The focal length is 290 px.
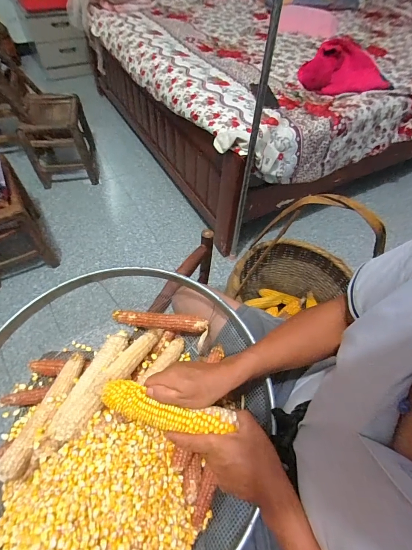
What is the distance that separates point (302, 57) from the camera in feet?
4.450

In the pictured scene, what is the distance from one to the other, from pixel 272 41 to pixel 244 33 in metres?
1.106

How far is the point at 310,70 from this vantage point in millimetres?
1129

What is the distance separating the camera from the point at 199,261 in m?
0.778

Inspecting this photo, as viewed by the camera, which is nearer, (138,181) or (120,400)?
(120,400)

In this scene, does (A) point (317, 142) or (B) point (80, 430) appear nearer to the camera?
(B) point (80, 430)

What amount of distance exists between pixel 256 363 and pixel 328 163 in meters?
0.987

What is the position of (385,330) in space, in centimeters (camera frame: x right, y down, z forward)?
(17.5, 5.4, 28.1)

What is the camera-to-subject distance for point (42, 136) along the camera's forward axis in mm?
1289

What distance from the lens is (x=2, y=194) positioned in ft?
3.053

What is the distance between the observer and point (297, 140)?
94.7cm

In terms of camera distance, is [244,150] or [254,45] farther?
[254,45]

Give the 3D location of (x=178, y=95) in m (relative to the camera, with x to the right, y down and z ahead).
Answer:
(-0.101, -0.646, 1.041)

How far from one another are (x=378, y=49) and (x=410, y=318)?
1.771 meters

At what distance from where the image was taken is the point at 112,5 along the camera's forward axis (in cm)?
148.6

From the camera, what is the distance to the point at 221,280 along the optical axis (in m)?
1.161

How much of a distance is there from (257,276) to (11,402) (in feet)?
2.578

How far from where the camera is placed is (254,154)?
2.936ft

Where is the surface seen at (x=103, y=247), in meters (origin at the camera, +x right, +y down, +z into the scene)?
(-0.441, -0.118, 1.240)

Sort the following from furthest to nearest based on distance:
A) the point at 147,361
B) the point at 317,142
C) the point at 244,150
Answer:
1. the point at 317,142
2. the point at 244,150
3. the point at 147,361

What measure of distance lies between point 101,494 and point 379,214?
5.427 ft

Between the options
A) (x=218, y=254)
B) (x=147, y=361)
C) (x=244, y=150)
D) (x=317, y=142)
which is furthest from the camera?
(x=218, y=254)

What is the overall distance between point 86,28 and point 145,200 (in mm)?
1019
